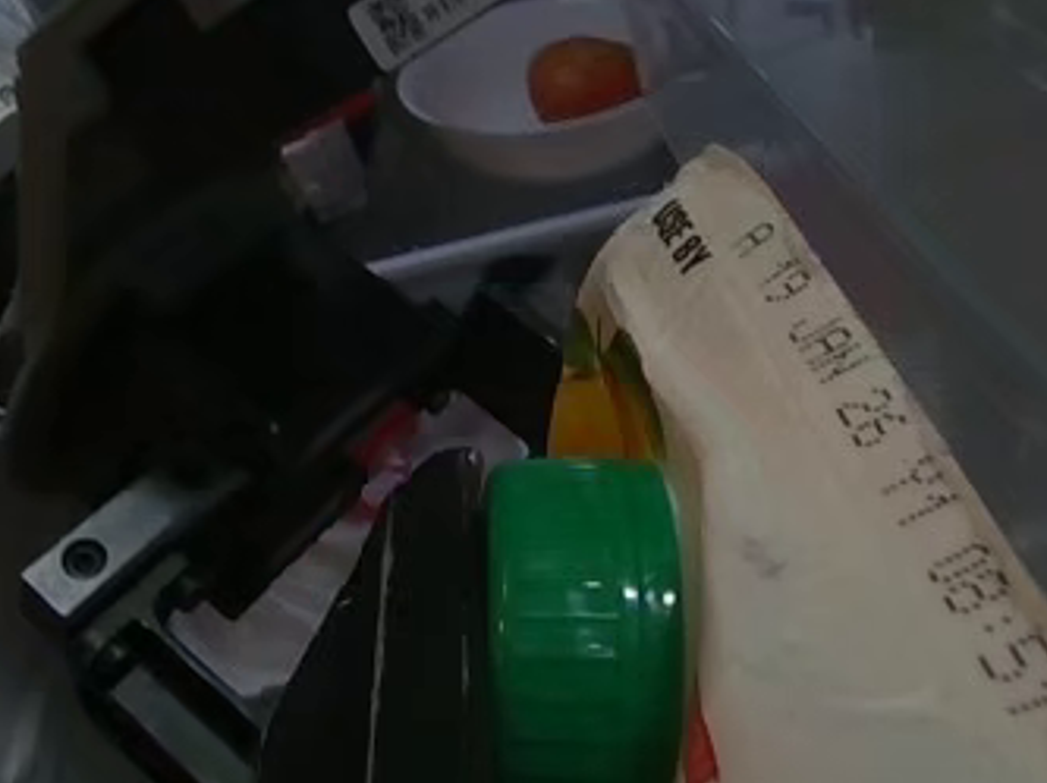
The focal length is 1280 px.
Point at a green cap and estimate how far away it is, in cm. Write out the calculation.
Location: (583, 533)
Opposite edges: (492, 665), (683, 665)
Span in the image = 683 − 492 = 191 px
Actual span ≈ 1.1 cm
Distance from the camera = focal length × actual span / span in the image = 1280 × 1.1 / 191 = 7.4 cm
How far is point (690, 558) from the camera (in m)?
0.08
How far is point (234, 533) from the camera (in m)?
0.18
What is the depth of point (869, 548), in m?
0.07
